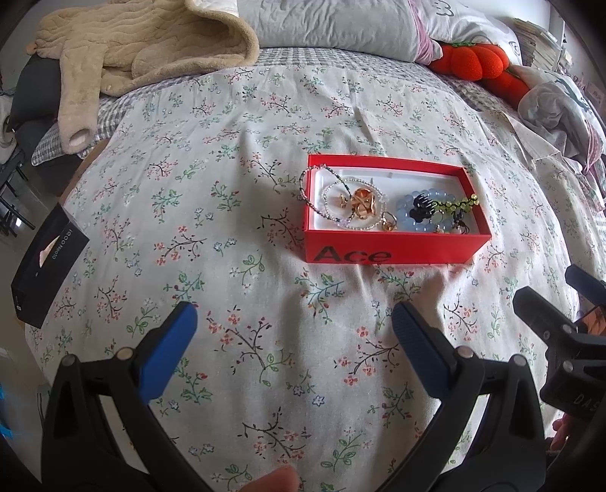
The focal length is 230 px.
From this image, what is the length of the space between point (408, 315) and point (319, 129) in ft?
1.05

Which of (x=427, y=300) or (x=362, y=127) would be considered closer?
(x=427, y=300)

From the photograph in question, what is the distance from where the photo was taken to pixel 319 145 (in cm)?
30.1

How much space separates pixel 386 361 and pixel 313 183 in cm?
17.5

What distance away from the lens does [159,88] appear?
417 millimetres

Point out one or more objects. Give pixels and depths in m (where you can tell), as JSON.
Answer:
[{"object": "red box", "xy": [390, 248], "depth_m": 0.187}, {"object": "green bead string", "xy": [456, 204]}, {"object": "black carton", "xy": [47, 268]}, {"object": "blue bead bracelet", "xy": [424, 223]}, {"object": "gold ornament", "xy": [361, 202], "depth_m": 0.201}, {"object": "dark bead strand", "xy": [306, 189]}]

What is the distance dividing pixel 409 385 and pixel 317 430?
0.08 meters

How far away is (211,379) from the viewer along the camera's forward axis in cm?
15.9

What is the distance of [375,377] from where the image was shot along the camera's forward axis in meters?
0.16

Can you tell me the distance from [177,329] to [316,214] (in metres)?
0.15

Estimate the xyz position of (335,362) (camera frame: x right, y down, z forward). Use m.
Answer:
(0.035, 0.102, 0.170)

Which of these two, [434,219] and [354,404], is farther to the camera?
[434,219]

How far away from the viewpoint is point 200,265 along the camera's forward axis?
0.22m

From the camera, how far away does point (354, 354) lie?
0.17 m

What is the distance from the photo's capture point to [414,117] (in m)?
0.37

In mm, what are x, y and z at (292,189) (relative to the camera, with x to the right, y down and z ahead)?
(0, -58, 267)

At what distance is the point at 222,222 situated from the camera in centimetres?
24.3

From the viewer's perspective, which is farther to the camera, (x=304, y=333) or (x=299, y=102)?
(x=299, y=102)
